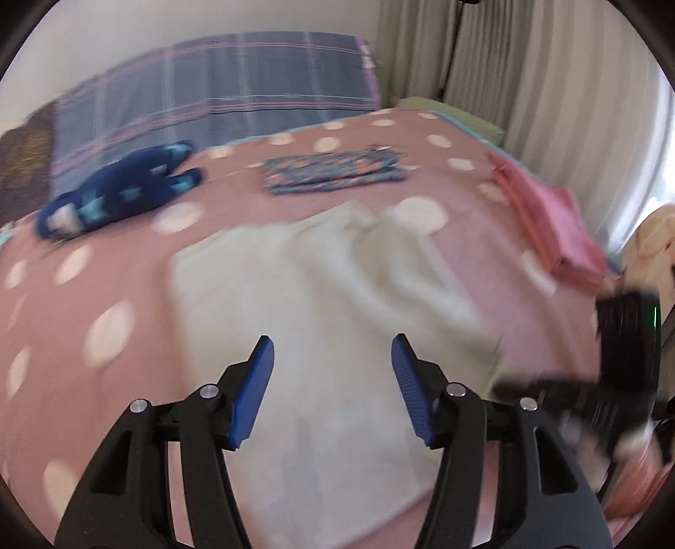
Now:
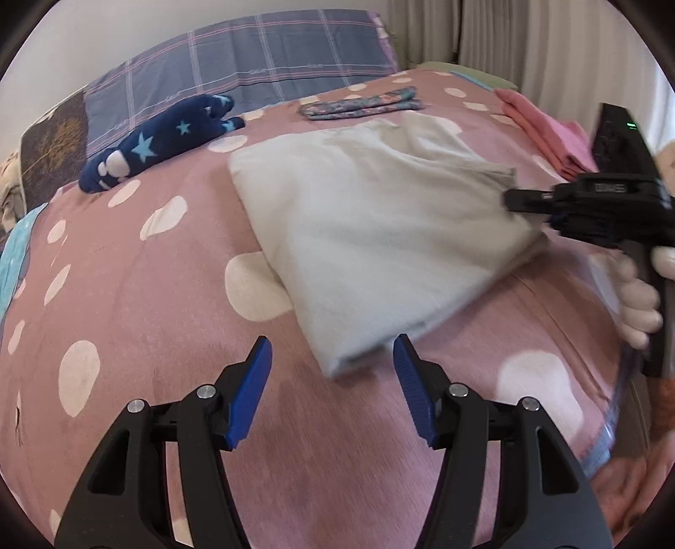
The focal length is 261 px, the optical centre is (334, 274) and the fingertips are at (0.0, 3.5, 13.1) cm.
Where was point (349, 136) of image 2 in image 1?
[312, 247]
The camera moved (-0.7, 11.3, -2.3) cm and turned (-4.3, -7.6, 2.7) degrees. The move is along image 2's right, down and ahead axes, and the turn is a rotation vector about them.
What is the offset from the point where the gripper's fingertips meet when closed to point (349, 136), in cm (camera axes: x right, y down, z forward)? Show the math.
Match in image 1: (312, 247)
Lens distortion: too large to triangulate
Estimated depth ≈ 27.0 cm
Right of the camera ≈ 1.8 cm
Down from the camera ≈ -15.9 cm
From the fingertips = (right, down, depth) − fingertips = (1.8, -15.9, 27.0) − (0.0, 3.5, 13.1) = (1.8, -19.4, 13.9) cm
Between the fingers? no
